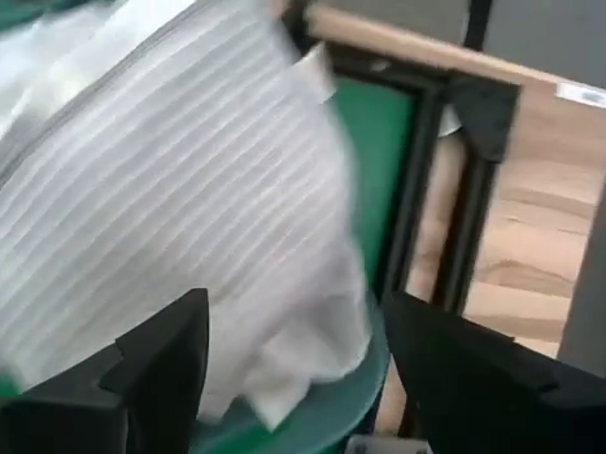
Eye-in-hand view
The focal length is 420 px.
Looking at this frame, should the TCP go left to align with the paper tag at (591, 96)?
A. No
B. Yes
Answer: A
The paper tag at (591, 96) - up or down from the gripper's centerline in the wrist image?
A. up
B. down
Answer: A
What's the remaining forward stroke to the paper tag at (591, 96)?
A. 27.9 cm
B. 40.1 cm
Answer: A
